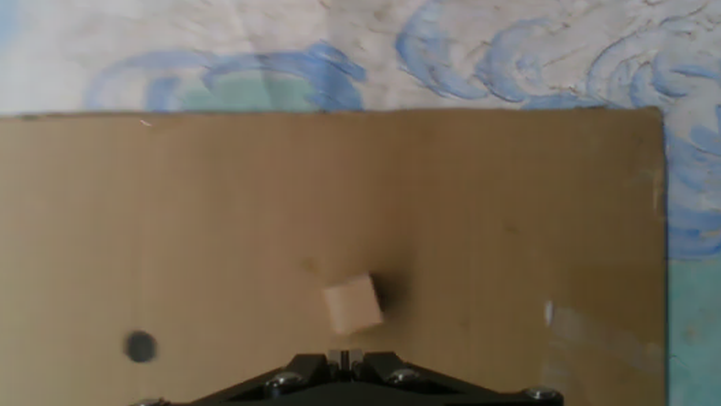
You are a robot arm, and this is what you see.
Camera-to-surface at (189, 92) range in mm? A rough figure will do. 399 mm
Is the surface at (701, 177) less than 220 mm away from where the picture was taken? no
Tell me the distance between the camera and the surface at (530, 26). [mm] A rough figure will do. 414 mm
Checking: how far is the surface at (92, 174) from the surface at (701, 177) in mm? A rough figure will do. 402 mm
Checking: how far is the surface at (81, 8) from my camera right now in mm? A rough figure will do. 396 mm
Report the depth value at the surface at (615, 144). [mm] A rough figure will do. 413 mm
